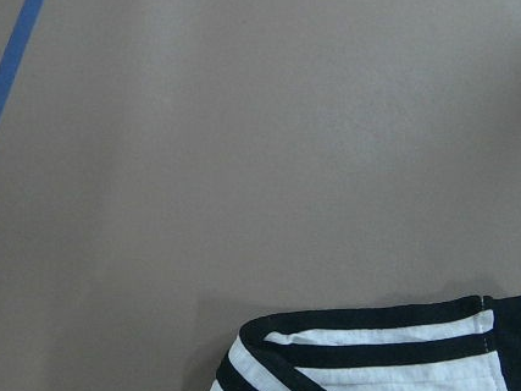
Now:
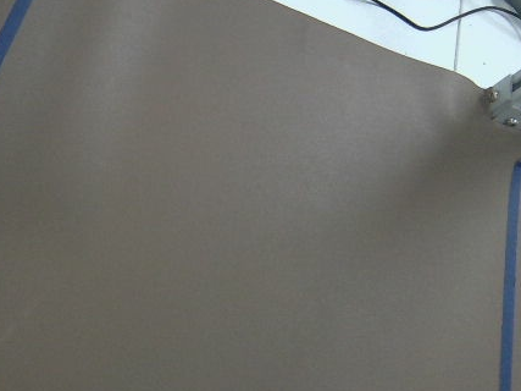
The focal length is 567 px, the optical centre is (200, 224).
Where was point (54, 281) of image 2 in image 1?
[125, 236]
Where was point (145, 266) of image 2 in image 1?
[225, 214]
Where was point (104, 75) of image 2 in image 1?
[159, 2]
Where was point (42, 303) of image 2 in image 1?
[114, 261]
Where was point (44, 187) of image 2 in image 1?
[104, 132]
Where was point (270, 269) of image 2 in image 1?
[366, 209]
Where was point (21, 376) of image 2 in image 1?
[98, 344]
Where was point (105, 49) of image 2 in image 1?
out of view
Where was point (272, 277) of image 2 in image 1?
[369, 219]
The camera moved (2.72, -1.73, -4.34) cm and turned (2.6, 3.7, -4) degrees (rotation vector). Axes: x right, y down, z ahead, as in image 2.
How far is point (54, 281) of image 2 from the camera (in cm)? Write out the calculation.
In image 1: (125, 236)
Lens distortion: small
With the camera's turn undone = (125, 236) rotated by (-2.6, -3.7, 4) degrees = (86, 255)
Disparity in x = 86 - 54 = 32 px
Pixels from centre = 86 - 200 = -114 px
Depth = (focal length × move right - pixels from centre × move ahead) / disparity = (567 × 2.72 - (-114) × (-4.34)) / 32 = (1542.24 - 494.76) / 32 = 1047.48 / 32 = 32.7 cm
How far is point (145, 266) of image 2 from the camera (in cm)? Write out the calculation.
In image 1: (225, 214)
Lens distortion: small
With the camera's turn undone = (225, 214) rotated by (-2.6, -3.7, 4) degrees = (188, 240)
Disparity in x = 188 - 145 = 43 px
Pixels from centre = 188 - 200 = -12 px
Depth = (focal length × move right - pixels from centre × move ahead) / disparity = (567 × 2.72 - (-12) × (-4.34)) / 43 = (1542.24 - 52.08) / 43 = 1490.16 / 43 = 34.7 cm
